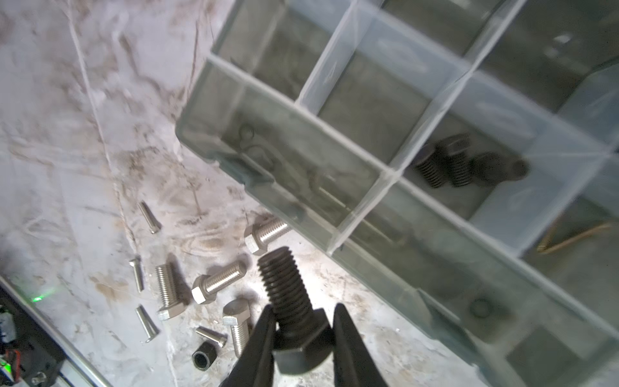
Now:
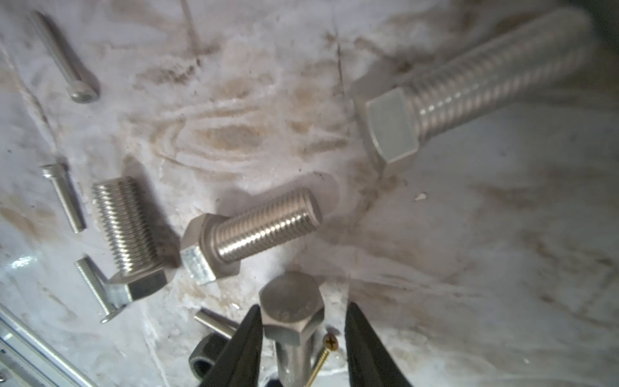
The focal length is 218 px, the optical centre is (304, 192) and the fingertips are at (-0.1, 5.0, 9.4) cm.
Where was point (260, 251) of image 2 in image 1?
[223, 288]
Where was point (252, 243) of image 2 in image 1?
[220, 285]
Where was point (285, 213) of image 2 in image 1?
[232, 271]
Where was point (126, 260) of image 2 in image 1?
[166, 300]
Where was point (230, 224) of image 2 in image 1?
[211, 278]
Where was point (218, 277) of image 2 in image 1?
[207, 301]
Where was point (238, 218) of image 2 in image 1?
[214, 275]
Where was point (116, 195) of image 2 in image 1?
[164, 271]
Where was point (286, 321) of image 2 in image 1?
[232, 314]
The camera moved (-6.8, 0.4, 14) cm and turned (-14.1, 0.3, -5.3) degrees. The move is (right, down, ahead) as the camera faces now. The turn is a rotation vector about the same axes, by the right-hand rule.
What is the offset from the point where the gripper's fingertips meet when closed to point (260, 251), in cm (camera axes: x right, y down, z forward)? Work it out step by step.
Match in image 1: (223, 288)
Lens distortion: small
With the camera's turn undone = (223, 288) rotated by (14.1, -0.3, 5.3) degrees = (222, 222)
Parallax in x = 222 - 260 = -38 px
Pixels from centre = 222 - 304 = -82 px
Depth = (focal length × move right - pixels from centre × move ahead) / parallax = (218 × (-6.8) - (-82) × 14) / (-38) = (-1482.4 - (-1148)) / (-38) = -334.4 / (-38) = 8.8 cm
Right of the camera ≈ -1.8 cm
Down from the camera ≈ 2.2 cm
Offset = (right, down, depth) - fingertips = (-1.8, 2.2, 8.8) - (-0.1, 5.0, 9.4) = (-1.7, -2.8, -0.6) cm
Between the fingers? no
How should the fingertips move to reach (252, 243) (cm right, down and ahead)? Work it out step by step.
Match in image 1: (220, 285)
Lens distortion: small
With the camera's turn undone = (220, 285) rotated by (14.1, -0.3, 5.3) degrees = (219, 219)
Parallax in x = 219 - 252 = -33 px
Pixels from centre = 219 - 304 = -85 px
Depth = (focal length × move right - pixels from centre × move ahead) / parallax = (218 × (-6.8) - (-85) × 14) / (-33) = (-1482.4 - (-1190)) / (-33) = -292.4 / (-33) = 8.9 cm
Right of the camera ≈ -2.1 cm
Down from the camera ≈ 1.9 cm
Offset = (right, down, depth) - fingertips = (-2.1, 1.9, 8.9) - (-0.1, 5.0, 9.4) = (-2.0, -3.1, -0.5) cm
Between the fingers? no
